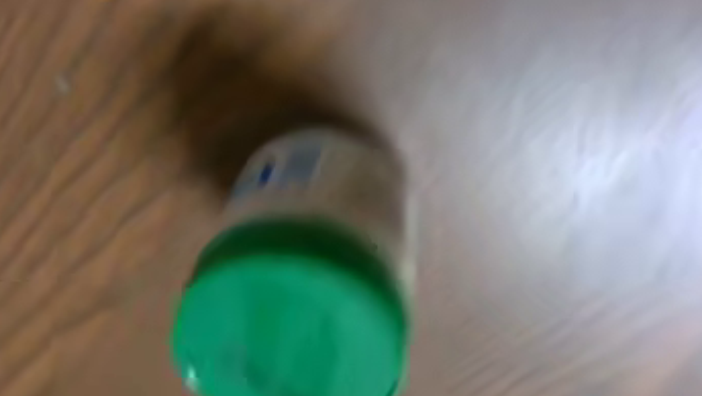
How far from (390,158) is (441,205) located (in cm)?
2.7

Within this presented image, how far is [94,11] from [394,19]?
101mm

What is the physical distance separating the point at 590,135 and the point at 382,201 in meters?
0.08

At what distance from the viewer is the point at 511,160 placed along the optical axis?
0.779ft

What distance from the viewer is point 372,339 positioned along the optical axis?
6.88 inches

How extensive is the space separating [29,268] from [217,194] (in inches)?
3.89

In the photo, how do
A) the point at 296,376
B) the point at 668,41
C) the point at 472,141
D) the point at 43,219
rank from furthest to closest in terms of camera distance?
the point at 43,219 > the point at 472,141 > the point at 668,41 > the point at 296,376

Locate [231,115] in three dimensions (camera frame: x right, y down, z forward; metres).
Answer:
(-0.043, -0.029, 0.238)

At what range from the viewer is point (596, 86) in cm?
22.2

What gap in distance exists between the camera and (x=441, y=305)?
10.65 inches

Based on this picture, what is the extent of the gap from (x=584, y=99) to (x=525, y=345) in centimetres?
10.7

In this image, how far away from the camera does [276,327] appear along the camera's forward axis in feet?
0.58

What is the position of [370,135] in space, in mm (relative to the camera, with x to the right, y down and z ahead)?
(6, -22, 237)

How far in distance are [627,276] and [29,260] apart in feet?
0.81

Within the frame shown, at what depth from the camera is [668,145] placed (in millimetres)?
229

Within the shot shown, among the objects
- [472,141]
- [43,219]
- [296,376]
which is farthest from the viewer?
[43,219]

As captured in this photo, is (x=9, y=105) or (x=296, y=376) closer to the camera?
(x=296, y=376)

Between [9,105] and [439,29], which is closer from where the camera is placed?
[439,29]

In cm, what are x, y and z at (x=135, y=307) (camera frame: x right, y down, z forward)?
(-9.6, 4.8, 28.5)

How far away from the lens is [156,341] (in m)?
0.29

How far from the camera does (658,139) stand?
229 mm

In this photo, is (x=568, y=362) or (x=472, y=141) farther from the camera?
(x=568, y=362)

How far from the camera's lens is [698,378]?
0.902ft
